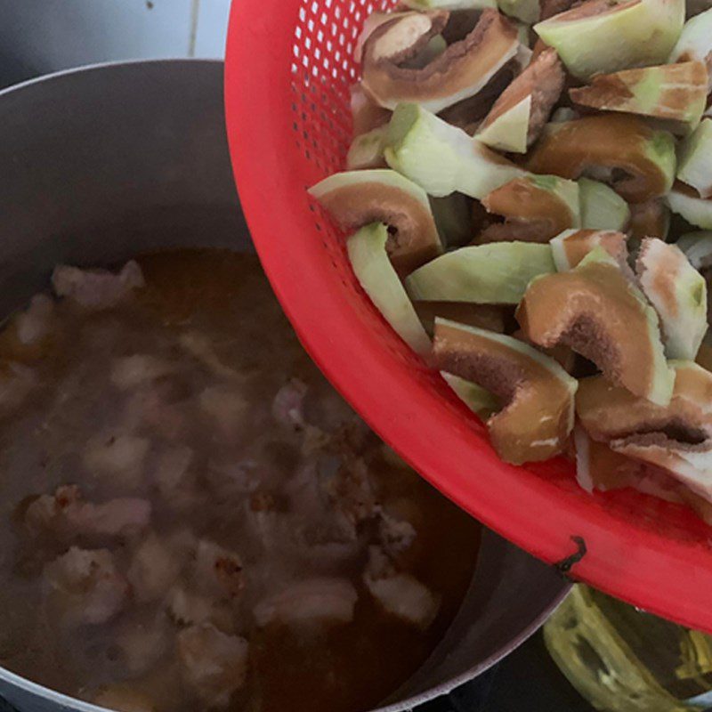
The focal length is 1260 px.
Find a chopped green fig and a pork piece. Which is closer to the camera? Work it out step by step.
Chopped green fig: at (601, 323), depth ≈ 38.1 cm
Pork piece: at (85, 515), depth ≈ 53.8 cm
Comparison: 38.1 < 53.8
Closer: chopped green fig
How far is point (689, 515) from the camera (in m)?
0.41
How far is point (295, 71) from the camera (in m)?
0.46
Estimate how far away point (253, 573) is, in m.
0.53
